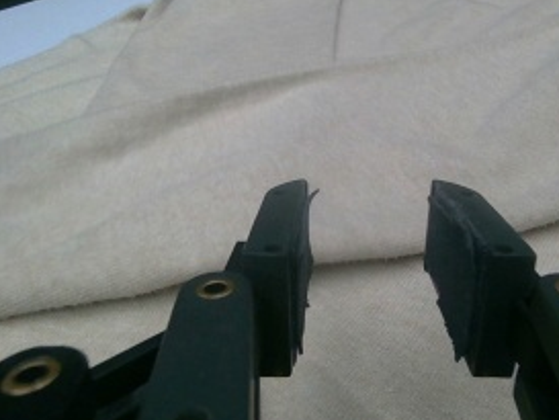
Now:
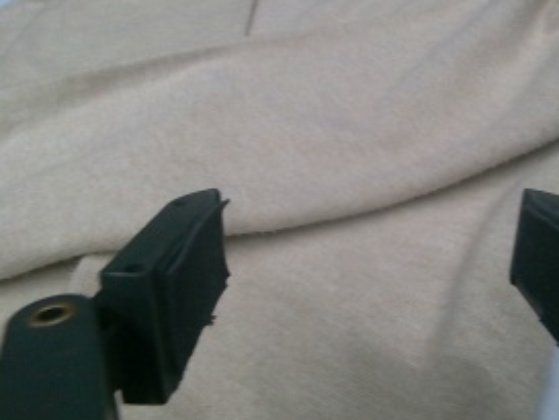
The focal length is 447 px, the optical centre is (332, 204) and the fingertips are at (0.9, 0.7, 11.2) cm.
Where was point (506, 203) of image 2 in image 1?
out of view
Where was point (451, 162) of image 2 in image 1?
out of view
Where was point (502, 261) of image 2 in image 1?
out of view
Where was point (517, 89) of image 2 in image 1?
out of view
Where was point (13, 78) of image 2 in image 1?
[118, 97]
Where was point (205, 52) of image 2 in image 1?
[303, 75]
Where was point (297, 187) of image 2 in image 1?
[414, 214]
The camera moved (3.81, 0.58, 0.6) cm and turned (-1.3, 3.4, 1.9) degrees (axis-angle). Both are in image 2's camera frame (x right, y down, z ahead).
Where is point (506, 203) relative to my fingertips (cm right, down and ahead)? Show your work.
In image 1: out of view, so can't triangulate
Estimated depth ≈ 15.7 cm
Right of the camera = (x − centre x) × depth / focal length = (506 − 332) × 15.7 / 447 = 6.1 cm
Down from the camera = (y − centre y) × depth / focal length = (203 − 204) × 15.7 / 447 = 0.0 cm
From the fingertips = (right, down, depth) − fingertips = (6.1, 0.0, 15.7) − (0.9, 0.7, 11.2) = (5.2, -0.7, 4.5) cm
Is that point where the fingertips would close? no
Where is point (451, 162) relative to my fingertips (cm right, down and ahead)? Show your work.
In image 1: out of view, so can't triangulate
Estimated depth ≈ 18.6 cm
Right of the camera = (x − centre x) × depth / focal length = (451 − 332) × 18.6 / 447 = 5.0 cm
Down from the camera = (y − centre y) × depth / focal length = (162 − 204) × 18.6 / 447 = -1.7 cm
From the fingertips = (right, down, depth) − fingertips = (5.0, -1.7, 18.6) − (0.9, 0.7, 11.2) = (4.1, -2.4, 7.4) cm
Is that point where the fingertips would close? no
